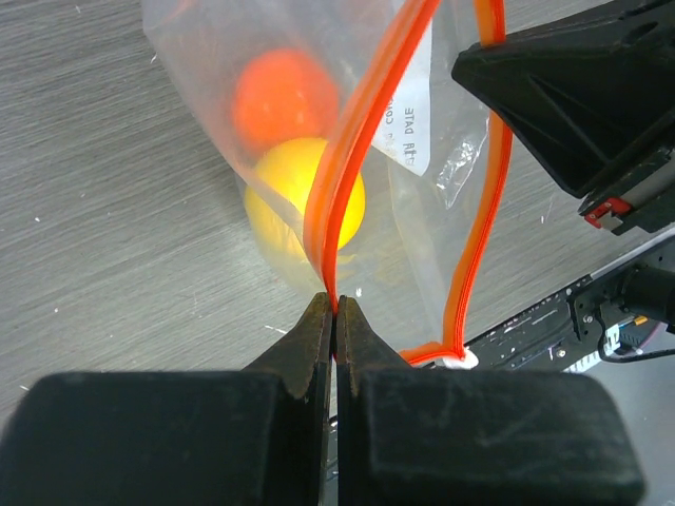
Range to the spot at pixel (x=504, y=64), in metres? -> The camera is 0.167 m from the spot at pixel (x=504, y=64).
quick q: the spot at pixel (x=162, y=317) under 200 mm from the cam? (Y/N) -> N
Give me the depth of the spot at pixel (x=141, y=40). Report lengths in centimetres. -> I'd say 31.1 cm.
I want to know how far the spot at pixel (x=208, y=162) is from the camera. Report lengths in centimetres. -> The spot at pixel (x=208, y=162) sits about 34.5 cm away.
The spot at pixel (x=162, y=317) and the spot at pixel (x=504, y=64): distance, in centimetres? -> Around 32.0 cm.
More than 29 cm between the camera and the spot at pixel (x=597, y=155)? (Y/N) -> N
